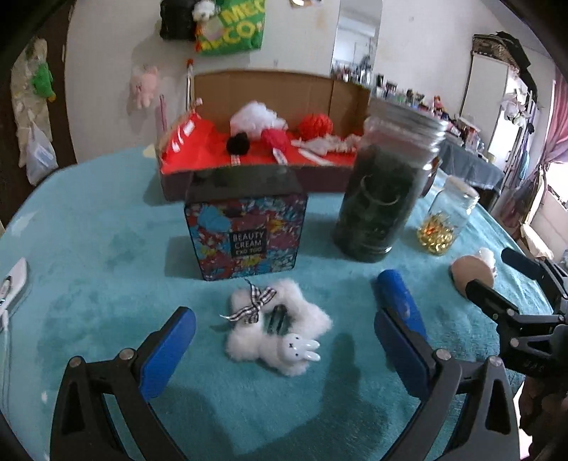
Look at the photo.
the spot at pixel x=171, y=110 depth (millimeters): 960
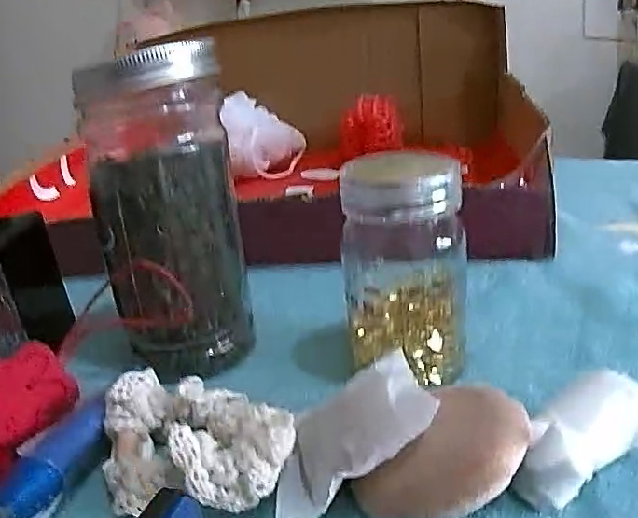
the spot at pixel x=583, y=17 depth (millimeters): 1195
